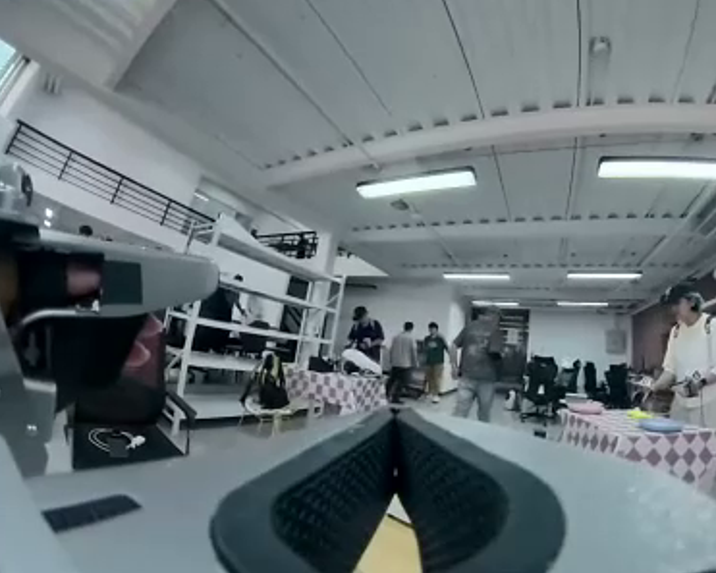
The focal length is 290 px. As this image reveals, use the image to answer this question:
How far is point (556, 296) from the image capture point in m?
4.745

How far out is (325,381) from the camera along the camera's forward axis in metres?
2.344

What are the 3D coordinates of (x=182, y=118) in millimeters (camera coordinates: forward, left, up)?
(2536, 1860, 1688)

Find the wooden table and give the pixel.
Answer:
(388, 558)

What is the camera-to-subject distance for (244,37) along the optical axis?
156.4 centimetres

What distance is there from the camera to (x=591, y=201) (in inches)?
98.92

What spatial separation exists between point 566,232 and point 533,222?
434 mm

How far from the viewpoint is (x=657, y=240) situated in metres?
2.726

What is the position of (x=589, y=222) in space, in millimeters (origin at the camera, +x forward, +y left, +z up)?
(2823, -2804, 755)

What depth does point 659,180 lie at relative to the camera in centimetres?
180.5

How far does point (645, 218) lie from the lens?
2413mm

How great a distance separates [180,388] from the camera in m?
2.284

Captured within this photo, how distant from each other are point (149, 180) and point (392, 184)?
655.8 centimetres

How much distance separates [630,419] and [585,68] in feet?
7.083

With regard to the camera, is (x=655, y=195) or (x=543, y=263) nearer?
(x=655, y=195)

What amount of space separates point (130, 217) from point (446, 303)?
7.303m

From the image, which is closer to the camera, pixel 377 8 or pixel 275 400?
pixel 377 8

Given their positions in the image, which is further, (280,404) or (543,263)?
(543,263)
